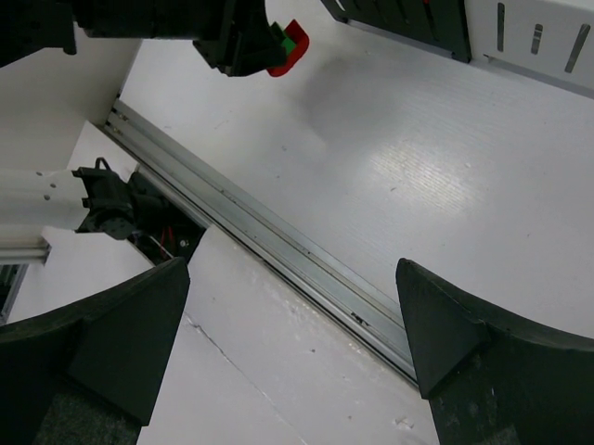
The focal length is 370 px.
Q: What's the camera's distance to pixel (233, 235) (cm)? Answer in a sentence.
A: Seen from the camera, pixel (233, 235) lies at a depth of 54.5 cm.
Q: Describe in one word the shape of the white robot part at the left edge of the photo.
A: Cylindrical
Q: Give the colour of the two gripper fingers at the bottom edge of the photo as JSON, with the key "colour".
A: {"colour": "black"}
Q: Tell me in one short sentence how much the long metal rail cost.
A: The photo can't show what the rail cost.
